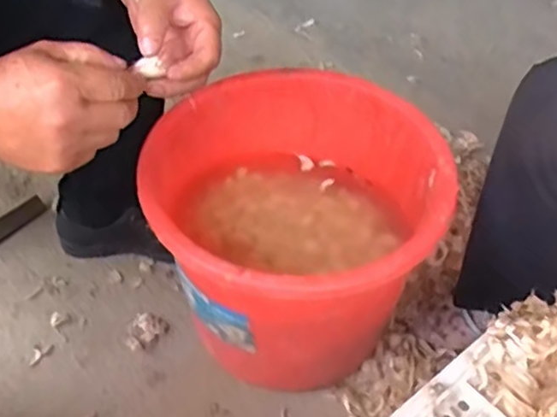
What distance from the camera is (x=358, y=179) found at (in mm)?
909

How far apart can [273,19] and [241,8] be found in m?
0.07

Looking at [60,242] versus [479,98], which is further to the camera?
[479,98]

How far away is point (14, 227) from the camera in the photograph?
1058 mm

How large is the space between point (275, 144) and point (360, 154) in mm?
121

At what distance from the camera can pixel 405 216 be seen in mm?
858

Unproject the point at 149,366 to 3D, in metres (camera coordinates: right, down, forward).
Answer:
(-0.179, 0.218, 0.900)

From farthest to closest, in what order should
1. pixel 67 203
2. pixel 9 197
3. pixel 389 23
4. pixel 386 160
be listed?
pixel 389 23
pixel 9 197
pixel 67 203
pixel 386 160

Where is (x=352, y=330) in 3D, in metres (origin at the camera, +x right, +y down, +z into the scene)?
(0.088, 0.145, 0.782)

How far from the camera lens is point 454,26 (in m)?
1.49

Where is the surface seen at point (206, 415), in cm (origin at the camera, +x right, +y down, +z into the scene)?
(-9.4, 27.0, 85.0)

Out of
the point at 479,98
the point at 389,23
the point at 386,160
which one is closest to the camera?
the point at 386,160

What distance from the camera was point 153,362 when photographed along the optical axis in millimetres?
904

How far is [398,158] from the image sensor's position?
0.84 m

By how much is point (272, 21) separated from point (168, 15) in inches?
34.87

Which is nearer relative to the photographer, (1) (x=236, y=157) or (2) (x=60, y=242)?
(1) (x=236, y=157)

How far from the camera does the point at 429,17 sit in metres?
1.52

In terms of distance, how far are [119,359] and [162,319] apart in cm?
8.1

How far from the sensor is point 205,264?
0.64m

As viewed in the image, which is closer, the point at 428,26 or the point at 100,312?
the point at 100,312

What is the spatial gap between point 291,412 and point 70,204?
43.7cm

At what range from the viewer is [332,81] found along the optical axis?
0.84 meters

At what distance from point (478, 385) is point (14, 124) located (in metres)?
0.43
